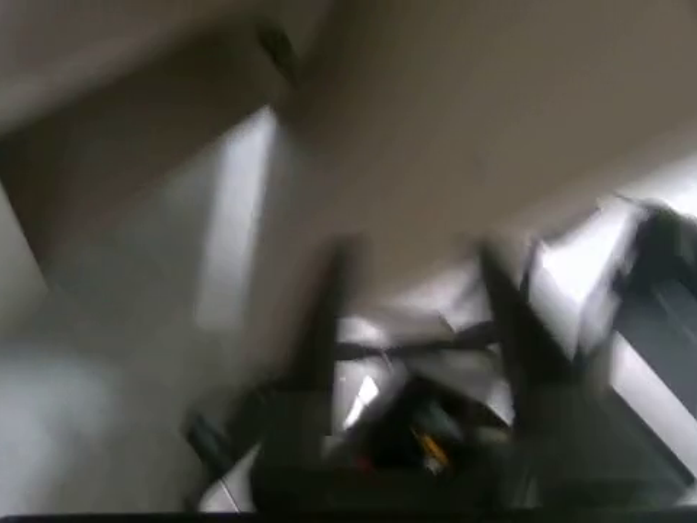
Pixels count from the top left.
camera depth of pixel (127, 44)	0.33 metres
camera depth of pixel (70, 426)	0.59 metres
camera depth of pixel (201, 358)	0.67 metres
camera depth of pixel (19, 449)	0.56 metres
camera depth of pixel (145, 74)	0.60 metres
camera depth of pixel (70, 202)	0.53 metres
